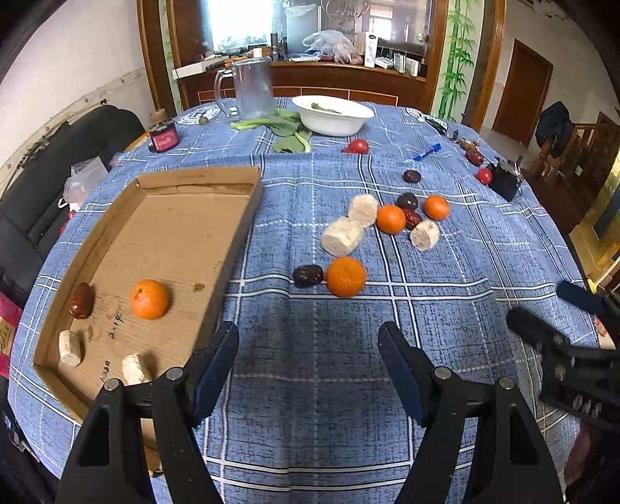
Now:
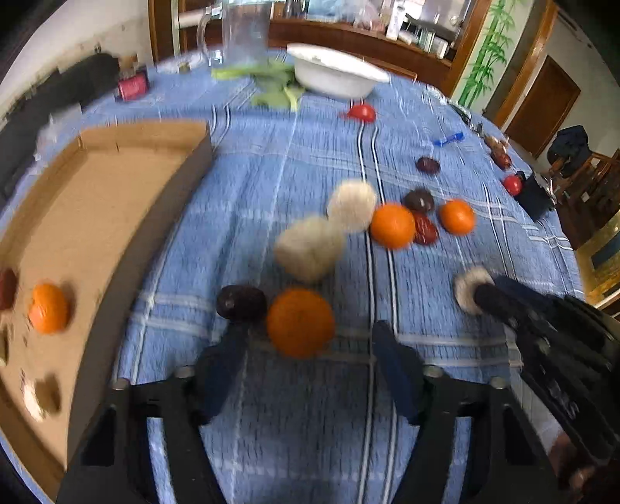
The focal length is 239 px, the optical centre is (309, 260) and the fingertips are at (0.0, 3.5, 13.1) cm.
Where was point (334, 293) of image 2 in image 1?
[361, 261]
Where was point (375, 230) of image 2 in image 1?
[380, 223]
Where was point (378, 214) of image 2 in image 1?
[380, 213]
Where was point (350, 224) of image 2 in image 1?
[364, 221]
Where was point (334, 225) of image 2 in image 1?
[355, 221]
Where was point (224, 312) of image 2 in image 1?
[300, 281]
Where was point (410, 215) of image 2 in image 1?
[402, 212]
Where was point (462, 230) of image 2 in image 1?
[441, 216]
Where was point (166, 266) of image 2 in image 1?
[249, 261]
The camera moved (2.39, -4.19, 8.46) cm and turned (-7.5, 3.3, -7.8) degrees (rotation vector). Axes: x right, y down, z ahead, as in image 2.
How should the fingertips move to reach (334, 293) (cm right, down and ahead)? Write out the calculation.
Same point in image 1: (361, 261)
Lens distortion: small
Without the rotation = (361, 261) rotated by (7.5, -3.3, 7.8) degrees = (349, 236)
Parallax in y = 236 - 293 = -57 px
Pixels from centre = 236 - 260 = -24 px
Depth = (focal length · move down - pixels from centre · move ahead) / parallax = (239 · (-4.19) - (-24) · 8.46) / (-57) = (-1001.41 - (-203.04)) / (-57) = -798.37 / (-57) = 14.0 cm
Right of the camera = (x - centre x) · depth / focal length = (334 - 309) · 14.0 / 239 = 1.5 cm
Down from the camera = (y - centre y) · depth / focal length = (293 - 260) · 14.0 / 239 = 1.9 cm
From the fingertips = (right, down, depth) - fingertips = (1.5, 1.9, 14.0) - (0.0, 3.5, 13.1) = (1.5, -1.6, 0.9) cm
Is that point where the fingertips would close? maybe
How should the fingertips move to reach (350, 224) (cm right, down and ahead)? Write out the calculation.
Same point in image 1: (364, 221)
Lens distortion: small
Without the rotation = (364, 221) rotated by (7.5, -3.3, 7.8) degrees = (358, 196)
Parallax in y = 196 - 224 = -28 px
Pixels from centre = 196 - 260 = -64 px
Depth = (focal length · move down - pixels from centre · move ahead) / parallax = (239 · (-4.19) - (-64) · 8.46) / (-28) = (-1001.41 - (-541.44)) / (-28) = -459.97 / (-28) = 16.4 cm
Right of the camera ≈ 2.9 cm
Down from the camera ≈ -2.6 cm
From the fingertips = (right, down, depth) - fingertips = (2.9, -2.6, 16.4) - (0.0, 3.5, 13.1) = (2.9, -6.1, 3.3) cm
Is that point where the fingertips would close? no
